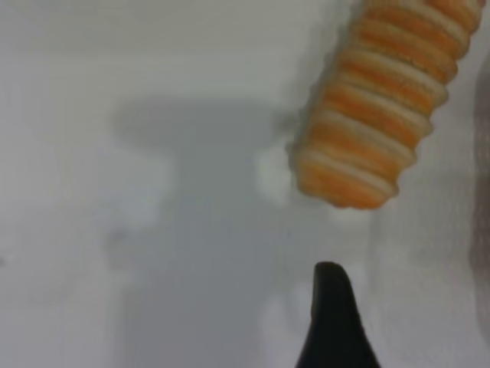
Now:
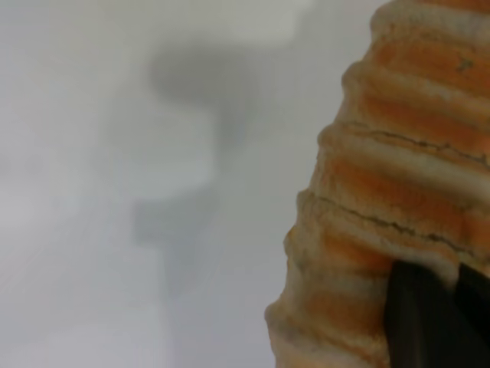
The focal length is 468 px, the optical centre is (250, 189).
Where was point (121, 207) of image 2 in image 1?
[185, 49]
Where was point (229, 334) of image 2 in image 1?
[260, 190]
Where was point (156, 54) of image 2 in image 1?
out of view
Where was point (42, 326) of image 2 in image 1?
[88, 145]
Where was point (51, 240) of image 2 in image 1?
[115, 66]
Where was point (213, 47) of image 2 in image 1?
out of view
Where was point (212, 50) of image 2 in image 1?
out of view
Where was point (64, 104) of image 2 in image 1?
out of view
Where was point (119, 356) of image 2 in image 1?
[155, 190]
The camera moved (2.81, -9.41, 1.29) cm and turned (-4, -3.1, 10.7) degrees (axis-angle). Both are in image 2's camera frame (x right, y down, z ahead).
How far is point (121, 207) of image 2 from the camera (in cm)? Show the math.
In image 1: (185, 49)
Lens distortion: small
With the camera's turn undone = (185, 49) rotated by (4, 3.1, -10.7) degrees = (181, 27)
Shift in y = 27 - 207 = -180 px
Pixels from centre = 27 - 189 = -162 px
Depth = (focal length · move down - pixels from centre · move ahead) / shift = (468 · (-9.41) - (-162) · 1.29) / (-180) = (-4403.88 - (-208.98)) / (-180) = -4194.9 / (-180) = 23.3 cm
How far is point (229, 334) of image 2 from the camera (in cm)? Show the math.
In image 1: (260, 190)
Lens distortion: small
With the camera's turn undone = (260, 190) rotated by (4, 3.1, -10.7) degrees = (282, 153)
Shift in y = 153 - 334 = -181 px
Pixels from centre = 153 - 189 = -36 px
Depth = (focal length · move down - pixels from centre · move ahead) / shift = (468 · (-9.41) - (-36) · 1.29) / (-181) = (-4403.88 - (-46.44)) / (-181) = -4357.44 / (-181) = 24.1 cm
